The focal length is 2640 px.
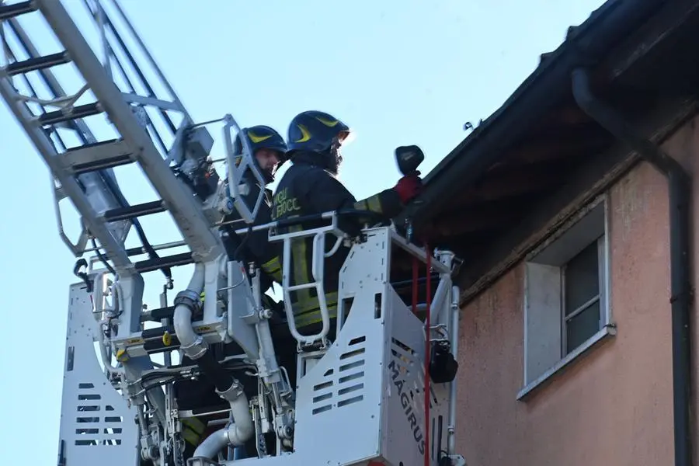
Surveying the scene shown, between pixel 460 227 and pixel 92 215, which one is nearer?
pixel 92 215

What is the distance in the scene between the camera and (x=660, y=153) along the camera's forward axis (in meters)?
15.2

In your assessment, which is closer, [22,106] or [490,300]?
[22,106]

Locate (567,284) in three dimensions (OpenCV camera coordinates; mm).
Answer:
(1471, 349, 17839)

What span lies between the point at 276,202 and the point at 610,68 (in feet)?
7.08

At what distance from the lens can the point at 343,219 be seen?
14.8 meters

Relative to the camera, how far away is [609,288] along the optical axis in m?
16.0

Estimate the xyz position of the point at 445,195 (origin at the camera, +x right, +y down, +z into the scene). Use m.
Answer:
(0.63, -0.25, 17.49)

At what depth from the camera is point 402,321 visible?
1455 centimetres

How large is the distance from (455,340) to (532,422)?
68.3 inches

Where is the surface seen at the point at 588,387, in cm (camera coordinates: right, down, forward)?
(144, 93, 1587)

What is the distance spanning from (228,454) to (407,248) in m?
1.72

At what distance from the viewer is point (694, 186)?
585 inches

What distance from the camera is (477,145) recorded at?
658 inches

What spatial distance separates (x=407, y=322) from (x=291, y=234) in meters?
0.86

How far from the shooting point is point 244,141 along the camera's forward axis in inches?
599

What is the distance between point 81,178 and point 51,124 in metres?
0.54

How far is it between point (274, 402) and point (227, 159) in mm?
1387

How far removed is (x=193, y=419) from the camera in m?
15.6

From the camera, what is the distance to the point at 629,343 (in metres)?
15.3

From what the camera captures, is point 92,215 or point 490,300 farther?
point 490,300
